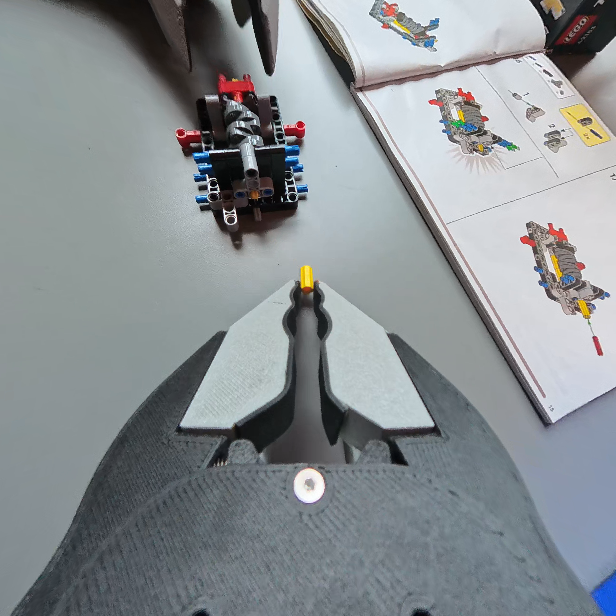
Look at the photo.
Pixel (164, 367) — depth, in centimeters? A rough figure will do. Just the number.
14

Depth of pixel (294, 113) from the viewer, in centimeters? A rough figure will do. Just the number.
20

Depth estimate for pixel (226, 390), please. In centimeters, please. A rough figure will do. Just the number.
7

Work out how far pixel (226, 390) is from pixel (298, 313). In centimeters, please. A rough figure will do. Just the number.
9

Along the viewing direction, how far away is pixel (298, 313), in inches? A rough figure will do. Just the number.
6

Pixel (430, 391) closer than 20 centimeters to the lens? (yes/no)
yes

